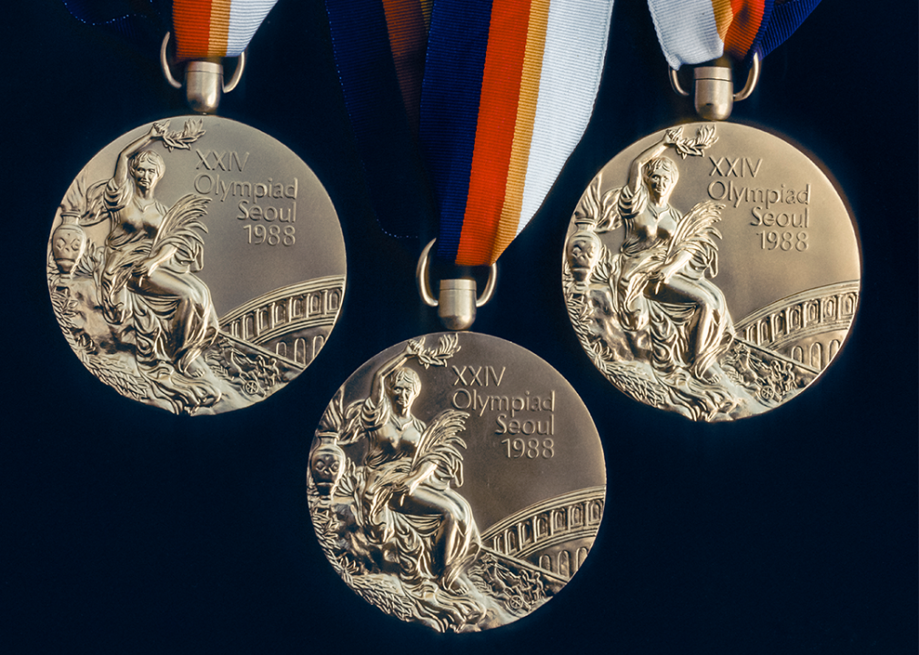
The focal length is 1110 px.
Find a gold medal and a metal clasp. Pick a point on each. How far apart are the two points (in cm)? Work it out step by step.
Gold medal: at (196, 265), depth ~ 22.6 cm
Metal clasp: at (453, 294), depth ~ 22.2 cm
Gap in the image plane ~ 5.2 cm
Depth gap = 22.6 - 22.2 = 0.4 cm
Total distance = sqrt(gap in the image plane**2 + depth gap**2) = sqrt(5.2**2 + 0.4**2) = 5.2 cm
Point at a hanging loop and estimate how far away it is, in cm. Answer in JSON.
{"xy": [717, 88], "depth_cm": 22.8}
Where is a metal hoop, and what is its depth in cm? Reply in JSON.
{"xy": [737, 95], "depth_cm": 23.1}
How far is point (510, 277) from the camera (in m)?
0.230
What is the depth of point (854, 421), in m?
0.228
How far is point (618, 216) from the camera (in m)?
0.226
